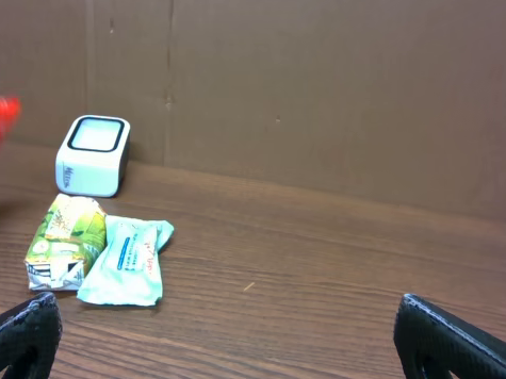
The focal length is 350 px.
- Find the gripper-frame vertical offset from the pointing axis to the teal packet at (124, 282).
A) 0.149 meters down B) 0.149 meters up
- A
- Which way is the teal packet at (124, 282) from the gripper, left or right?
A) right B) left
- B
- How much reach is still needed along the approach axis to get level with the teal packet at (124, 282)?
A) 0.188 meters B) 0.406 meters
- A
